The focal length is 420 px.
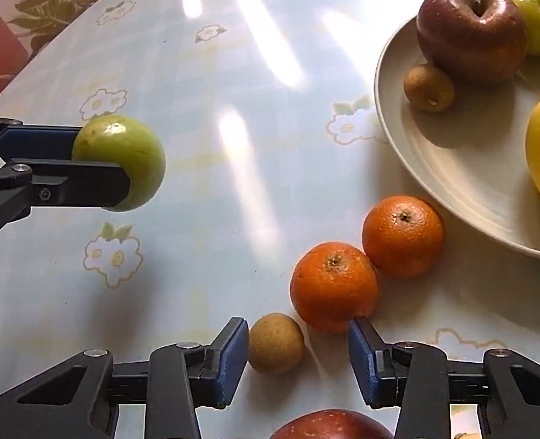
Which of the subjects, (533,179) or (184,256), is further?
(184,256)

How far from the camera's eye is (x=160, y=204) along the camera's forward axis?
0.253 metres

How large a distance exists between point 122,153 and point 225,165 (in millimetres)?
84

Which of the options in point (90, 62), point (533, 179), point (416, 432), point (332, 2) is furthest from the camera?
point (90, 62)

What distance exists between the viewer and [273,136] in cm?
25.5

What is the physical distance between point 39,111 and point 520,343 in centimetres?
40.8

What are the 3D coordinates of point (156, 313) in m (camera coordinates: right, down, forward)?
(-0.062, 0.051, 0.221)

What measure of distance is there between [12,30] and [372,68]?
693 millimetres

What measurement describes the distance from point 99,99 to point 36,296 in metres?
0.167

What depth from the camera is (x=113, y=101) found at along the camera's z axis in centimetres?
31.5

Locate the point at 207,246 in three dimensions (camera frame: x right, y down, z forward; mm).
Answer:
(-34, 15, 232)

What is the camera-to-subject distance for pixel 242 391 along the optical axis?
7.47 inches

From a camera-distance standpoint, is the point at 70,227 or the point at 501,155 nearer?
the point at 501,155

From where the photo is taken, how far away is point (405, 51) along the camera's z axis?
0.769 ft

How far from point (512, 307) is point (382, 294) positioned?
0.212 feet

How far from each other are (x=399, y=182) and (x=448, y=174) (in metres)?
0.027

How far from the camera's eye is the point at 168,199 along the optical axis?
0.254m

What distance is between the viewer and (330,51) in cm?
27.8

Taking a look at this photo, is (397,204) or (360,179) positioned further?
(360,179)

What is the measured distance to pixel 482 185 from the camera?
202mm

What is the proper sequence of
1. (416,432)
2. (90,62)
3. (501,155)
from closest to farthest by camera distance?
1. (416,432)
2. (501,155)
3. (90,62)

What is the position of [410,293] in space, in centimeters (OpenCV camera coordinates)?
(6.7, 3.5, 19.2)

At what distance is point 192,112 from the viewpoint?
0.283m
